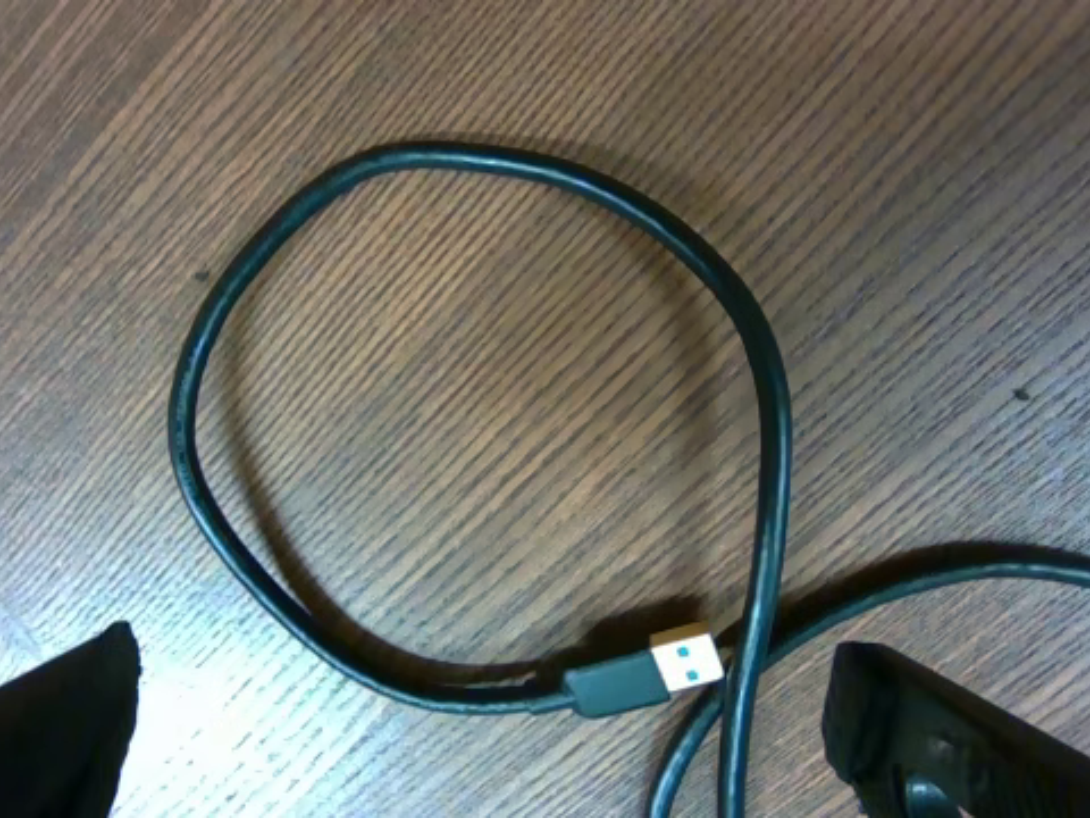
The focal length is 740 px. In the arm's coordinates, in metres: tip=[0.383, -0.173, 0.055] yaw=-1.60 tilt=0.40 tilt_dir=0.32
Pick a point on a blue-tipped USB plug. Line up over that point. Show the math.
Blue-tipped USB plug: pixel (673, 664)
Going straight down, the gripper lands at: (534, 554)
Gap right in the image ≈ 0.029 m
Gap up in the image ≈ -0.018 m
Image right, in the arm's axes = (cos(yaw), sin(yaw)) = (cos(-1.60), sin(-1.60)) = (-0.029, -1.000)
Image up, in the arm's axes = (-sin(yaw), cos(yaw)) = (1.000, -0.029)
Move = gap right × image right + gap up × image up = 0.029 × (-0.029, -1.000) + (-0.018) × (1.000, -0.029) = (-0.019, -0.028) m
Target = tip + move = (0.383, -0.173) + (-0.019, -0.028) = (0.364, -0.201) m
Distance to move = √((-0.019)² + (-0.028)²) = 0.034 m
Already lined up (within 0.02 m)? 0.034 ≥ 0.02, so no
